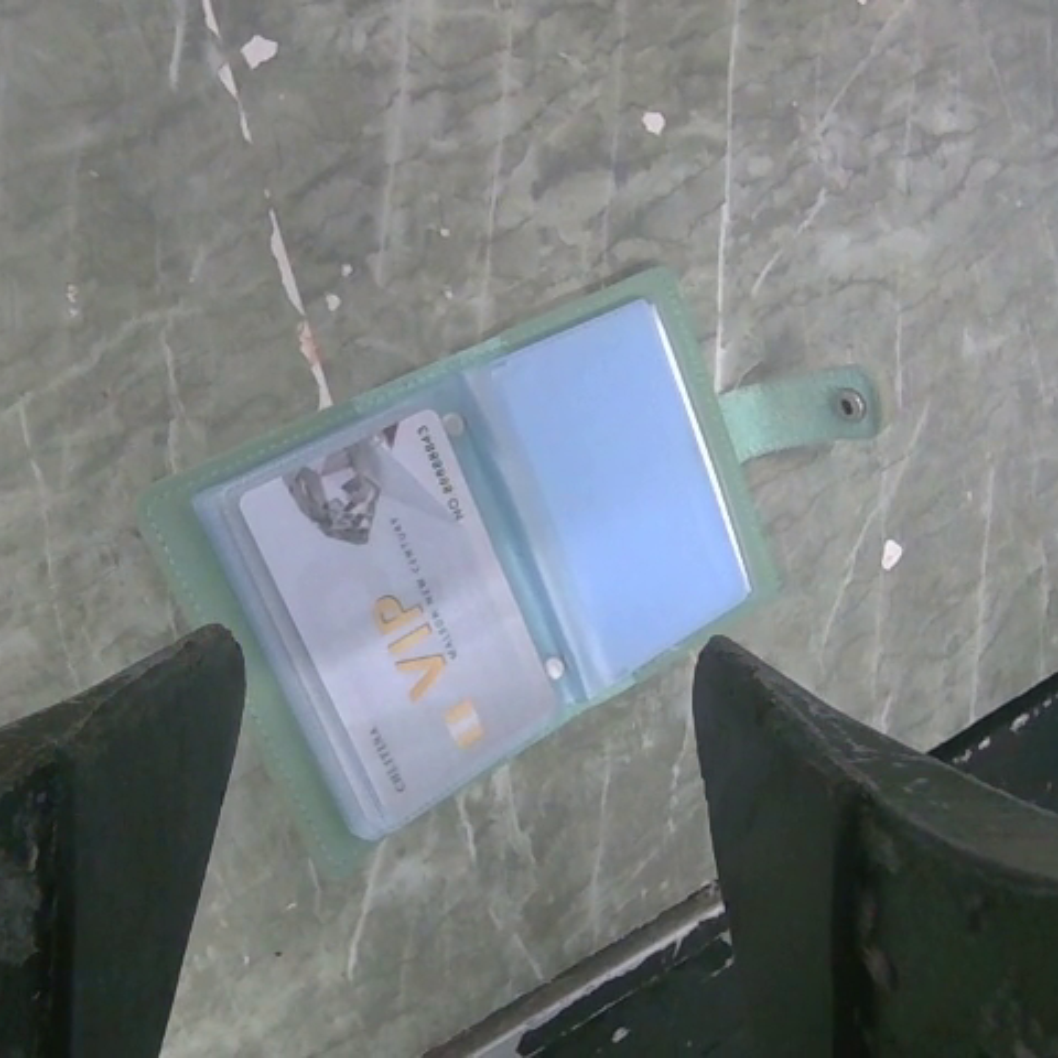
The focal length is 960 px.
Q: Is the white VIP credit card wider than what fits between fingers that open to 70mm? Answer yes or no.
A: No
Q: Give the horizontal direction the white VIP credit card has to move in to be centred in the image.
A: Right
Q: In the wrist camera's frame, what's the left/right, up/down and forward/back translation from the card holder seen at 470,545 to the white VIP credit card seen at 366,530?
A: 24mm to the left, then 4mm up, then 14mm back
